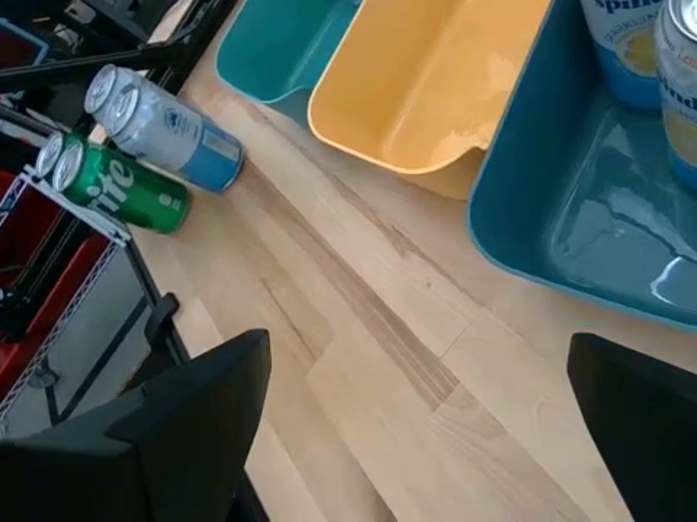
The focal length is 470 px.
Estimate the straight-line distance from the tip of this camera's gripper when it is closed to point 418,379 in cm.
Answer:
21.9

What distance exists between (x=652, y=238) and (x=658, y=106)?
77mm

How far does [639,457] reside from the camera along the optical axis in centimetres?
7.9

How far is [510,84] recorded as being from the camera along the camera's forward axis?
33.4 cm

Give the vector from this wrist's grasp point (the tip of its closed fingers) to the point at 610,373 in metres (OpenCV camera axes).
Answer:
(0.033, 0.002, -0.022)

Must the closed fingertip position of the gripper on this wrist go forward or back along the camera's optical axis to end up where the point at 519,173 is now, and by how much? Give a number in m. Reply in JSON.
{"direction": "forward", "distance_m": 0.147}

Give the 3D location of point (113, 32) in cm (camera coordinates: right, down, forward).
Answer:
(-126.2, -123.4, 260.5)

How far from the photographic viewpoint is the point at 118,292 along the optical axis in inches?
87.81

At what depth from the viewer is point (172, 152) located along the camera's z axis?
0.453m

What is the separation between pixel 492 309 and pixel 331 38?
33.4 centimetres

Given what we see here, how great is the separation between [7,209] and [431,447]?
5.273ft

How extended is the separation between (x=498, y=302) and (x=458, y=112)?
15.3 cm

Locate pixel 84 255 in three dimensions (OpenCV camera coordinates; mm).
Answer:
(-890, -17, 1637)

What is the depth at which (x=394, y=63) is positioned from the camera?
0.368m

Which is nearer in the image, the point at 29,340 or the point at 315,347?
the point at 315,347

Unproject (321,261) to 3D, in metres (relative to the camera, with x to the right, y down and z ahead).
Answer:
(-0.022, 0.001, 0.401)

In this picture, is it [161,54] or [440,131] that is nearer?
[440,131]

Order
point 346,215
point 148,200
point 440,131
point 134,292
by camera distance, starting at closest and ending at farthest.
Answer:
1. point 440,131
2. point 346,215
3. point 148,200
4. point 134,292

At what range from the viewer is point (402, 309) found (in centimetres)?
33.9

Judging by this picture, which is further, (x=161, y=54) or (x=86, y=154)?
(x=161, y=54)

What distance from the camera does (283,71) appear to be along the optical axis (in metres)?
0.490

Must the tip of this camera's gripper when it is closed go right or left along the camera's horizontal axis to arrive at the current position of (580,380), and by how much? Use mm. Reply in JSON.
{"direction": "right", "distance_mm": 33}

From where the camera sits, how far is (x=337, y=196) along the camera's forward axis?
0.411m

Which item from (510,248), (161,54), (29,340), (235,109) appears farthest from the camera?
(29,340)

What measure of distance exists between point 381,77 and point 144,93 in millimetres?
219

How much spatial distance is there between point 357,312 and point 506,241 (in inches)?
5.70

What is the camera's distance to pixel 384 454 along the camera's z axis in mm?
316
